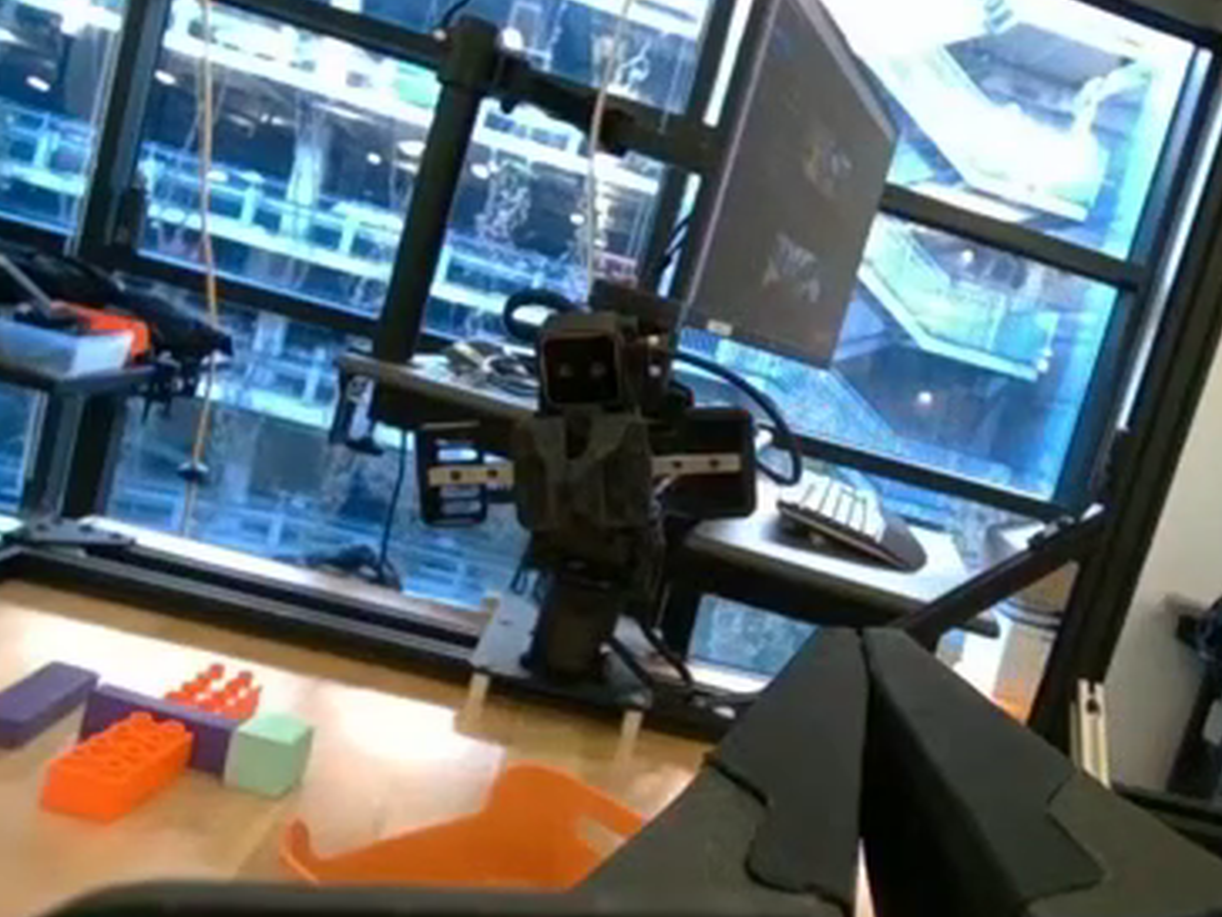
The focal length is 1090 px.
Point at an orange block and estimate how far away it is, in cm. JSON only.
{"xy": [125, 760], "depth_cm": 49.7}
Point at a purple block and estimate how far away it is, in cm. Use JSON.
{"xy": [35, 700], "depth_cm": 53.2}
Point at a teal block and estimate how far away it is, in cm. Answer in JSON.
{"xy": [266, 757], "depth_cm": 53.3}
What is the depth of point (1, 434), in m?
2.850
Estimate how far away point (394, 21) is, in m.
3.324
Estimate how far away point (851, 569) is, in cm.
121.3
